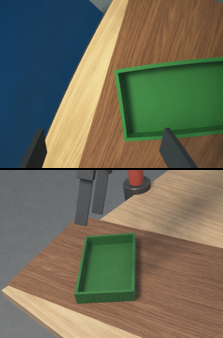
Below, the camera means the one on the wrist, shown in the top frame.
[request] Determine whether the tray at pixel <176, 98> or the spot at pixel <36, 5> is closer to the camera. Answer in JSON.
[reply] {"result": "tray at pixel <176, 98>"}
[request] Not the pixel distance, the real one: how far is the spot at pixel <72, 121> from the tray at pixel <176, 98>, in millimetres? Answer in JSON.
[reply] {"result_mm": 228}
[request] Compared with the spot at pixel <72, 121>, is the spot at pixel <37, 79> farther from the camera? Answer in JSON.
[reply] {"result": true}
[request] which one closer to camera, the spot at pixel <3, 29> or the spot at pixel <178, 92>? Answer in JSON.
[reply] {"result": "spot at pixel <178, 92>"}
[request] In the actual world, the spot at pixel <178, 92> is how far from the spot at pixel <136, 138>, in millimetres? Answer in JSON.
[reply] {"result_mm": 115}
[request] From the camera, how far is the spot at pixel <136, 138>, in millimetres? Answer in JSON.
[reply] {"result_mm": 294}
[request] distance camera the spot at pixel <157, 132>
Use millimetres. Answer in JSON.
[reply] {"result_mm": 301}
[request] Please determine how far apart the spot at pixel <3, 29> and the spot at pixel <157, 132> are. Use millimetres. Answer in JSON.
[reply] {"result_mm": 516}
